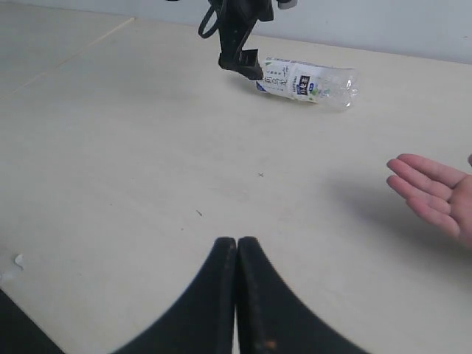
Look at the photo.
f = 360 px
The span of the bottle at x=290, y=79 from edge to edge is 6 cm.
